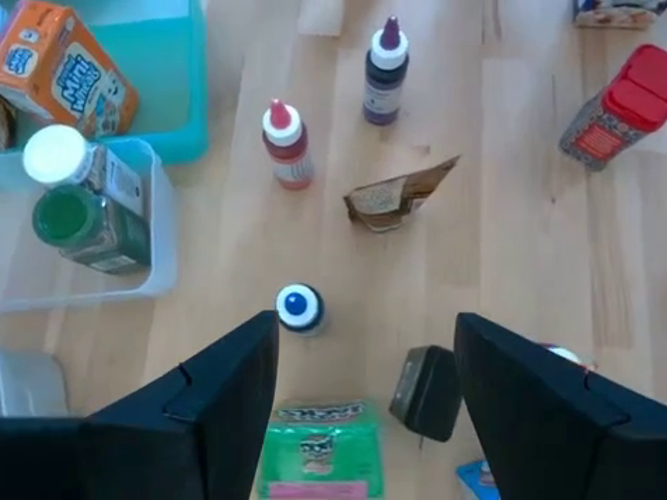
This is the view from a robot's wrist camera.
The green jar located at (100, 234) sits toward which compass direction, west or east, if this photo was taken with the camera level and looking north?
West
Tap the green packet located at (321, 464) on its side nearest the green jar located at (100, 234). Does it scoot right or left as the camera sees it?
Right
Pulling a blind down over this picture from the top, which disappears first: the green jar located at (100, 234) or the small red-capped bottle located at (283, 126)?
The small red-capped bottle
